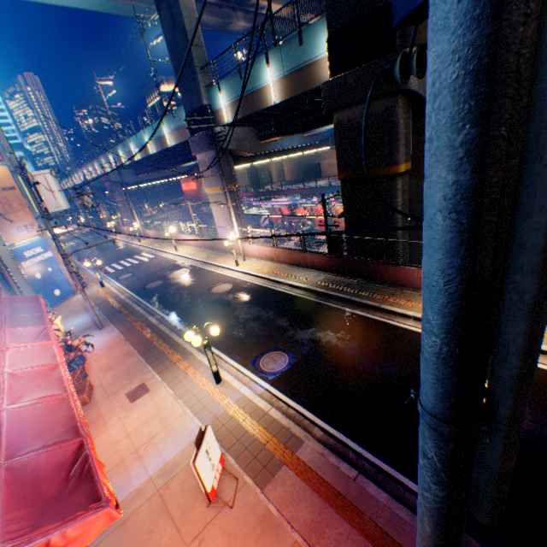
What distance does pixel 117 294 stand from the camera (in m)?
18.7

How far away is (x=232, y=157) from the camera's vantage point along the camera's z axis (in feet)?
72.6

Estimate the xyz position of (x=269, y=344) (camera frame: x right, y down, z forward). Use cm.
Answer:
(-15, 281, 1090)

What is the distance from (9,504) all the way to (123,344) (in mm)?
10562

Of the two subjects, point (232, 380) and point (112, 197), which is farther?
point (112, 197)

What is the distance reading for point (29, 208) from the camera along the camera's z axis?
17.9m

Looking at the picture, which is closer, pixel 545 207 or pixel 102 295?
pixel 545 207

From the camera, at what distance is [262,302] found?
14125 millimetres

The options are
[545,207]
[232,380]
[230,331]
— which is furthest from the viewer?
[230,331]

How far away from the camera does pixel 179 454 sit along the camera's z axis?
7.06 metres

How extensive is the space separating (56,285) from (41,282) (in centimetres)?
112

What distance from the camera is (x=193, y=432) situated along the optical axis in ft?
24.8

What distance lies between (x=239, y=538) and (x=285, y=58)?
19.1 metres

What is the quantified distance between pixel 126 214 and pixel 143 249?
19.6 meters

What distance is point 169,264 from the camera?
23.7 metres

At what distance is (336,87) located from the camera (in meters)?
12.6

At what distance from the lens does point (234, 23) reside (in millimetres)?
35562

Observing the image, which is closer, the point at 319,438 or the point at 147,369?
the point at 319,438

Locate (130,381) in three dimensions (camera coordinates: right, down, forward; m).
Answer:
(-5.27, 3.98, 10.07)

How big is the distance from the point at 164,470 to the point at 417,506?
7.35 metres

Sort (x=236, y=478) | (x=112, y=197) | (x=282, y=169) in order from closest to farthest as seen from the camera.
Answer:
1. (x=236, y=478)
2. (x=112, y=197)
3. (x=282, y=169)

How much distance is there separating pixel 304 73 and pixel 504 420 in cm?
1722

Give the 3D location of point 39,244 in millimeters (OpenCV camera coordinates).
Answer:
(-15505, -1899, 18141)
